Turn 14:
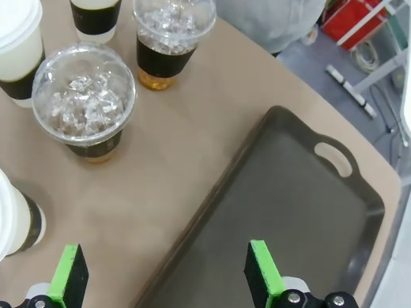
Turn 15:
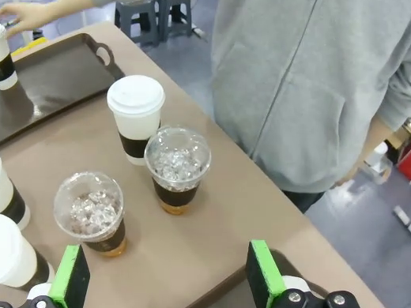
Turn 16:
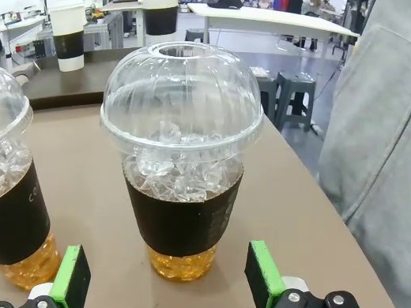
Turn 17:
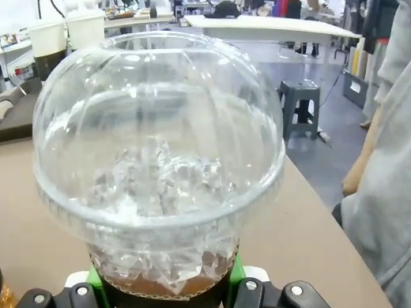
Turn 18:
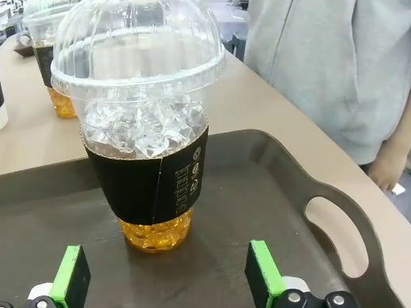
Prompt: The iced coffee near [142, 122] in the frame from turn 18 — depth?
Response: 0.131 m

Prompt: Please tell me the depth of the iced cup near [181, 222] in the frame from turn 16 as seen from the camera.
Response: 0.165 m

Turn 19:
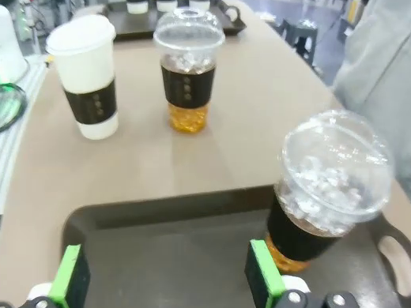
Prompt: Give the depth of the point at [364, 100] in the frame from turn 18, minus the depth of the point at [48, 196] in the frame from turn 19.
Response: 0.063 m

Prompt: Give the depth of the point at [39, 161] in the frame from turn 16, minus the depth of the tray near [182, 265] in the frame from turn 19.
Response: 0.050 m

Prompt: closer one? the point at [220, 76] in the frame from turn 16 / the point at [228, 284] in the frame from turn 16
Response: The point at [220, 76] in the frame from turn 16

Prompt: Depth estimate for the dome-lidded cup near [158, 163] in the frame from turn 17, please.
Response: 0.079 m

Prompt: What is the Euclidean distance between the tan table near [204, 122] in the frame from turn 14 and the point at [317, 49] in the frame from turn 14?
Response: 1.776 m

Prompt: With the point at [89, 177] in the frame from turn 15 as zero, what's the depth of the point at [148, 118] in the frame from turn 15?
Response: 0.090 m

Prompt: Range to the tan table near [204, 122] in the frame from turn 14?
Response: 0.416 m

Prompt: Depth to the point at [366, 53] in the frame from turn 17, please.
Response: 2.569 m

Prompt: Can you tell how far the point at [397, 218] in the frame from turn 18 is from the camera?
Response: 0.251 m

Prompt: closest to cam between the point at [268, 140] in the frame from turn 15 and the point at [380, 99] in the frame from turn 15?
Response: The point at [380, 99] in the frame from turn 15

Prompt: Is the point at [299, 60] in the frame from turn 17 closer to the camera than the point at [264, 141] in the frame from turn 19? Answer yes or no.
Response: No

